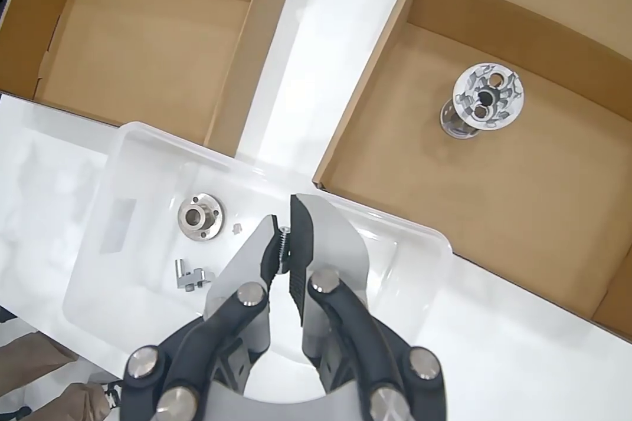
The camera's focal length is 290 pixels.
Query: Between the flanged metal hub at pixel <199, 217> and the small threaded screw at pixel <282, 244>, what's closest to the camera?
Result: The small threaded screw.
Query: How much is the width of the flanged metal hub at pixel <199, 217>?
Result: Approximately 5.0 cm.
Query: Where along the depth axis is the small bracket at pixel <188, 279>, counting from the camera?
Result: Approximately 32.5 cm.
